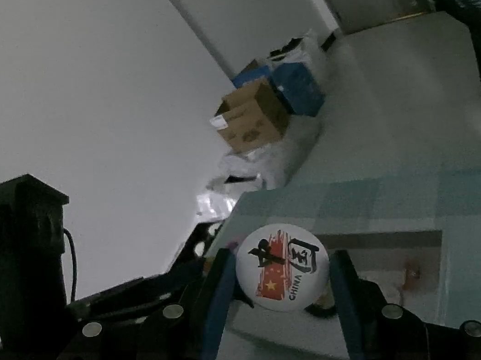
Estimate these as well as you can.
Is the width of the brown cardboard box seen at x=252, y=118 larger than 200 mm? (yes/no) Answer: yes
To get to the blue box seen at x=292, y=79, what vertical direction in the photo does the white plastic bag seen at x=275, y=162 need to move in? Answer: up
